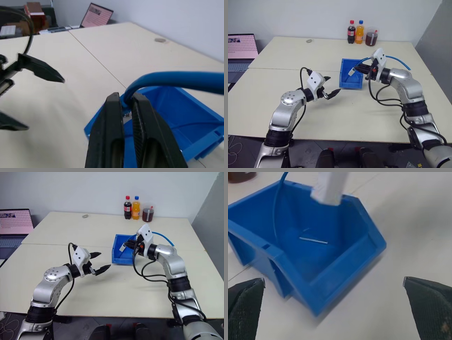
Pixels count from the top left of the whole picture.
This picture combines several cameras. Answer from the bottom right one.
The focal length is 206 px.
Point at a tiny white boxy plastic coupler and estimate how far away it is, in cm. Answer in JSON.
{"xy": [330, 176], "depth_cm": 17.0}
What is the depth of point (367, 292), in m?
0.21
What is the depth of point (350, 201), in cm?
22.9
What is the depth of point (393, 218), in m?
0.30
